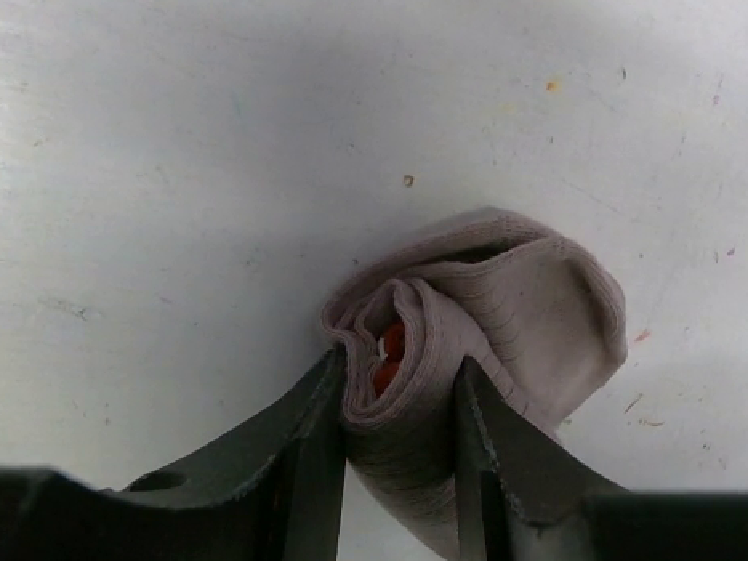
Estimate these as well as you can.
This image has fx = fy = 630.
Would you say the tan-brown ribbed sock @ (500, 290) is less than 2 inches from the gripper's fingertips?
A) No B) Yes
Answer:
B
